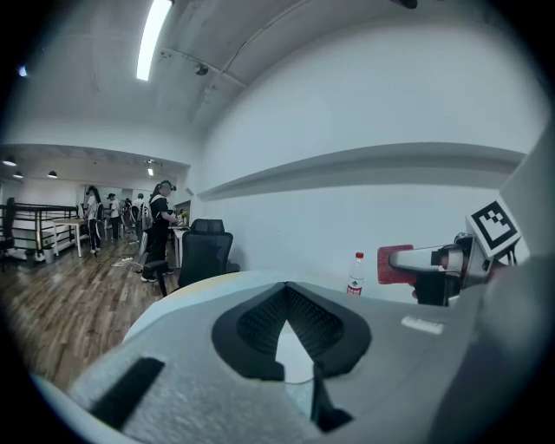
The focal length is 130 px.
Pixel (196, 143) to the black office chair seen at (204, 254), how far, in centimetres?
Around 272 cm
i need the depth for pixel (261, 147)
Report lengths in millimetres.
Around 1066 mm
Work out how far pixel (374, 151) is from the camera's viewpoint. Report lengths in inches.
Around 22 in
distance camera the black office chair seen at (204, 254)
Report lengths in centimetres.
Around 115 cm
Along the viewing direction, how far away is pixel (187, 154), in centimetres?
Around 236 cm
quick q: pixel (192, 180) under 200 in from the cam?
Yes
